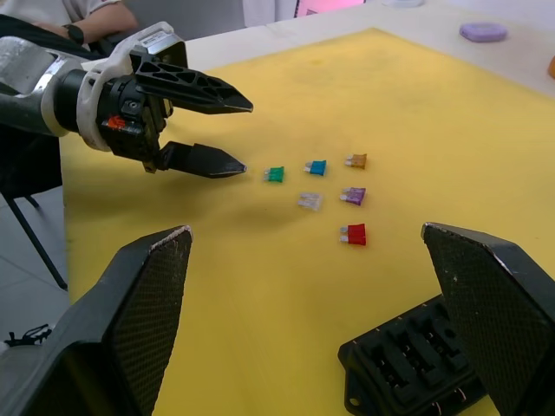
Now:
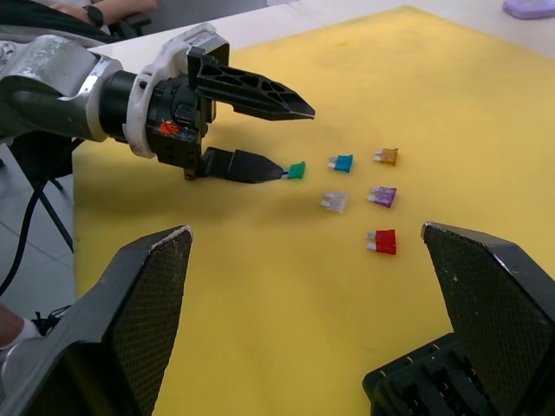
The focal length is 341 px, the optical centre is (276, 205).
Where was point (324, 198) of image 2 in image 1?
[301, 198]
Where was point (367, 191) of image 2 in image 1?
[339, 192]
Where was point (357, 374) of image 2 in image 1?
[332, 348]
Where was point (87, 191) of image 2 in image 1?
[76, 196]
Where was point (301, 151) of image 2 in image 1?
[279, 157]
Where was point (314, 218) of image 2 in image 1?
[292, 216]
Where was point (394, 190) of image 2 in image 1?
[363, 190]
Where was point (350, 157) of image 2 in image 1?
[324, 162]
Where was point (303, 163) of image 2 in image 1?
[282, 167]
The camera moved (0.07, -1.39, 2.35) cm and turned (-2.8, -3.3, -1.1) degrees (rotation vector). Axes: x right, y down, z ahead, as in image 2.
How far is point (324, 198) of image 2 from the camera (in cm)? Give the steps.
Match in image 1: (301, 198)
Lens distortion: small
Without the rotation = (301, 198) rotated by (2.8, 3.3, 1.1) degrees = (321, 182)
Parallax in y = 182 - 198 = -16 px
Pixels from centre = 182 - 205 = -23 px
Depth = (focal length * move down - pixels from centre * move ahead) / parallax = (341 * (-1.39) - (-23) * 2.35) / (-16) = (-473.99 - (-54.05)) / (-16) = -419.94 / (-16) = 26.2 cm
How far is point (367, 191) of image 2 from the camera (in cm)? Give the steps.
Match in image 1: (339, 192)
Lens distortion: small
Without the rotation = (339, 192) rotated by (2.8, 3.3, 1.1) degrees = (360, 176)
Parallax in y = 176 - 191 = -15 px
Pixels from centre = 176 - 205 = -29 px
Depth = (focal length * move down - pixels from centre * move ahead) / parallax = (341 * (-1.39) - (-29) * 2.35) / (-15) = (-473.99 - (-68.15)) / (-15) = -405.84 / (-15) = 27.1 cm
